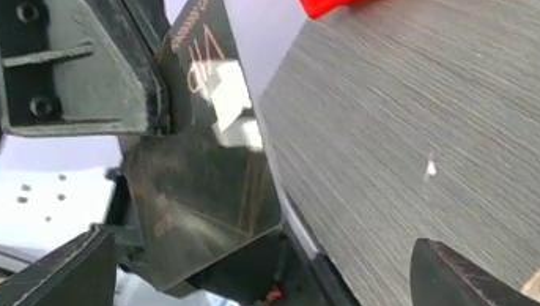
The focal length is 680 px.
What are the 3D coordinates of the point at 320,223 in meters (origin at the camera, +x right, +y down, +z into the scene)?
(0.040, 0.056, 0.539)

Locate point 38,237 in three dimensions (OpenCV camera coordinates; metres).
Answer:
(-0.167, 0.061, 0.488)

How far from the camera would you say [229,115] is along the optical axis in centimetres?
14.7

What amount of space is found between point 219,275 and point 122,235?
84mm

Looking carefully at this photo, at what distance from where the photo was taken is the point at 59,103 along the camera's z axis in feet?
0.71

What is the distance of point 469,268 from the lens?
4.72 inches

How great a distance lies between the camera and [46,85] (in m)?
0.22

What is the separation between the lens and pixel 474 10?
0.48 m

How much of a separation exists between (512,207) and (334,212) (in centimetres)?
17.5

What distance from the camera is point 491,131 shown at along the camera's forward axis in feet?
1.37

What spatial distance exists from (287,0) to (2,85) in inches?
23.30

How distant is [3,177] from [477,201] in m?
0.34

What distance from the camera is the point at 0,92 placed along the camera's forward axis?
21.5cm

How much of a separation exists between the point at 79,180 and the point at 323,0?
26.9 cm

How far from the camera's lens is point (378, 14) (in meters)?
0.60

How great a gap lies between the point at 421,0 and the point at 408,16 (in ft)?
0.05

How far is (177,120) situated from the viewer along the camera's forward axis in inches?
6.47

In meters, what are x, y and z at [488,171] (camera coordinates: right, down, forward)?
(0.130, 0.011, 0.404)
